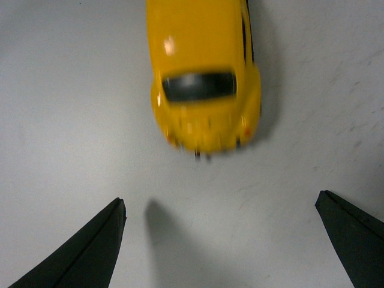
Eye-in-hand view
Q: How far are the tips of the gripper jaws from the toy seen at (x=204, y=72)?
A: 5.2 centimeters
